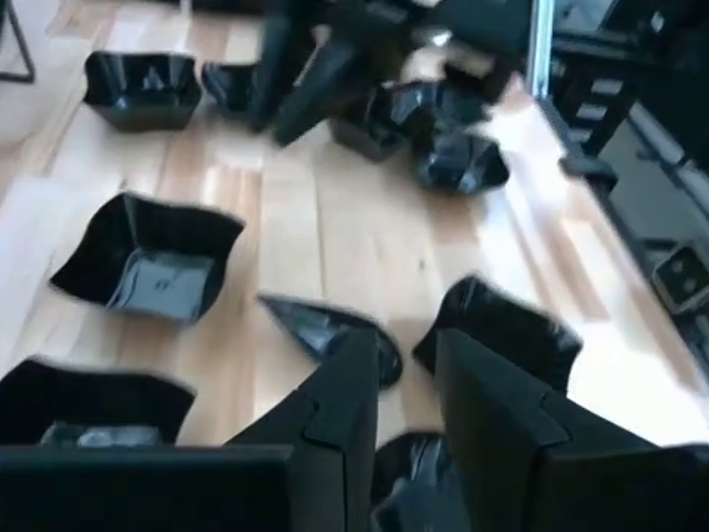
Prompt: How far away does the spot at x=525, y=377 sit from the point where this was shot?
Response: 7.9 centimeters from the camera.

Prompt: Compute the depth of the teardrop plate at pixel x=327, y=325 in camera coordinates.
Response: I'd estimate 29.6 centimeters.

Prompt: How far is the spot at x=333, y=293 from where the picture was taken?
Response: Looks like 33.2 centimeters.

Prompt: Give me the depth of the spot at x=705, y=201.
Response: It's 194.5 centimeters away.

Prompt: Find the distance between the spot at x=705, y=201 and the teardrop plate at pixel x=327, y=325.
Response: 224.0 centimeters

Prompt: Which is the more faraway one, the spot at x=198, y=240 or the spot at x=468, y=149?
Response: Looks like the spot at x=468, y=149.

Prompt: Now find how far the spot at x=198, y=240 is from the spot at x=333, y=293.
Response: About 9.7 centimeters.

